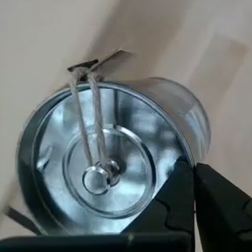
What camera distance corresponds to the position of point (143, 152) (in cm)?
11.0

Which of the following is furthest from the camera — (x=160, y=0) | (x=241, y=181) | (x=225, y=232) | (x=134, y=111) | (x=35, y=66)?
(x=160, y=0)

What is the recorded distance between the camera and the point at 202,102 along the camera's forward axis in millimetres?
347

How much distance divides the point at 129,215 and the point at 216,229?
1.98 inches

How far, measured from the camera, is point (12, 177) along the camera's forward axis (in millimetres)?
227

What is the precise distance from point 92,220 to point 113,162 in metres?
0.03

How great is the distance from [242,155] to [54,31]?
0.25m

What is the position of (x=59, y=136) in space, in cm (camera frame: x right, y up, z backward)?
(-2.6, -0.4, -12.0)

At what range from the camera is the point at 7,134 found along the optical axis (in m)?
0.23

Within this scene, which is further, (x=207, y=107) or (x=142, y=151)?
(x=207, y=107)

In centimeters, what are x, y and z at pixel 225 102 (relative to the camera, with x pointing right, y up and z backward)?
(12.5, 2.9, -34.1)

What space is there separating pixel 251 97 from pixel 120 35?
7.50 inches

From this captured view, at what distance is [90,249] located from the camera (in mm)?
36

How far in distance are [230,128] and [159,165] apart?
0.833 ft

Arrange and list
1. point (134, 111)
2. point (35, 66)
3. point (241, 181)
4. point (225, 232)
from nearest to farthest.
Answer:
point (225, 232)
point (134, 111)
point (35, 66)
point (241, 181)

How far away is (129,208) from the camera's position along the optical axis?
114 millimetres

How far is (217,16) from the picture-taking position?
1.173 feet

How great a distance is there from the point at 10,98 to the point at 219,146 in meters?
0.23

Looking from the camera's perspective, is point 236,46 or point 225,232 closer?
point 225,232

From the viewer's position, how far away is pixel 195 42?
1.179 feet

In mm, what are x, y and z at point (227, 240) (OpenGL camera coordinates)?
(23, -26, -62)

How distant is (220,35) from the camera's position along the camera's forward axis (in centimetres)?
35.3

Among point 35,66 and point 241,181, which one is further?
point 241,181
